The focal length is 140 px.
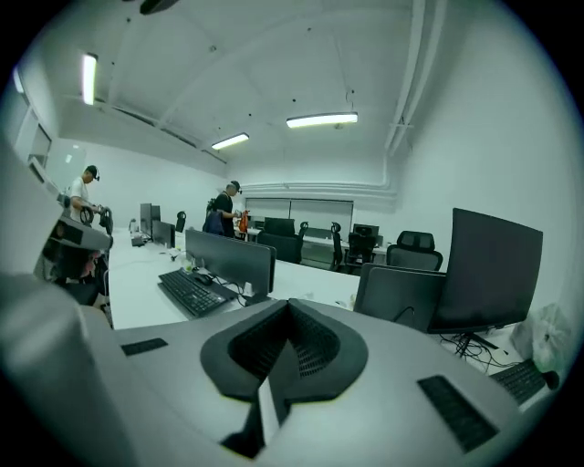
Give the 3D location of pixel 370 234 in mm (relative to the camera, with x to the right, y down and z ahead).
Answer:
(1466, 91, 2301)

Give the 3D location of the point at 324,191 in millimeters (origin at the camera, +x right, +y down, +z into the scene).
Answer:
(920, -1037, 3524)

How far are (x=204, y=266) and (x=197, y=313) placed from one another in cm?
49.1

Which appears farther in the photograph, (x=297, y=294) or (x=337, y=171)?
(x=337, y=171)

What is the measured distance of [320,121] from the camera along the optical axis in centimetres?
189.1

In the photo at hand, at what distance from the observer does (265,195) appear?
4.455 metres

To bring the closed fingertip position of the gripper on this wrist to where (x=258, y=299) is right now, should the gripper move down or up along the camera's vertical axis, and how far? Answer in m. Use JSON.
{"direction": "down", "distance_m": 0.263}

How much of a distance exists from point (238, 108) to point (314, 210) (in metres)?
3.164

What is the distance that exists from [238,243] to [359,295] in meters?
0.596

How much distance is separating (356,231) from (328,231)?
3.462ft

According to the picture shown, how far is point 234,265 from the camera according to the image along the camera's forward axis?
0.692m

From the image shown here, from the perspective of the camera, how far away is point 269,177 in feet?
13.015

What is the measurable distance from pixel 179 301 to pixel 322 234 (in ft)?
11.133

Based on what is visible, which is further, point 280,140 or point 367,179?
point 280,140

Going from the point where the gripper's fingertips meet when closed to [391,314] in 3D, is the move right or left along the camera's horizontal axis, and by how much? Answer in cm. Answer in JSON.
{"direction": "right", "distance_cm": 37.6}

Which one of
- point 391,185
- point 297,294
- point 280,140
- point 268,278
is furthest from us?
point 280,140

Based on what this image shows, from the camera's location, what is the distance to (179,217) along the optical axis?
2300mm

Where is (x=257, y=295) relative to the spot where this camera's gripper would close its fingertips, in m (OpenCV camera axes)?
(-0.144, 0.259, 0.494)

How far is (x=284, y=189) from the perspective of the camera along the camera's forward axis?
378.9 cm

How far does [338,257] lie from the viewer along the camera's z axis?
2.045 meters

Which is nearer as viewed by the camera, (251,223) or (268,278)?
(268,278)

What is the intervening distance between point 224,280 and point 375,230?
10.379ft

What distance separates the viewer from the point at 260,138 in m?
3.319

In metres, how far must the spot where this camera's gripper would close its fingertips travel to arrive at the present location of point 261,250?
0.522

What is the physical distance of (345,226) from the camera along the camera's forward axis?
3.470 meters

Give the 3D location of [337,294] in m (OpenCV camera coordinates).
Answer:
(0.266, 0.362, 0.707)

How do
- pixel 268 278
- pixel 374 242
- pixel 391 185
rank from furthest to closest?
pixel 391 185, pixel 374 242, pixel 268 278
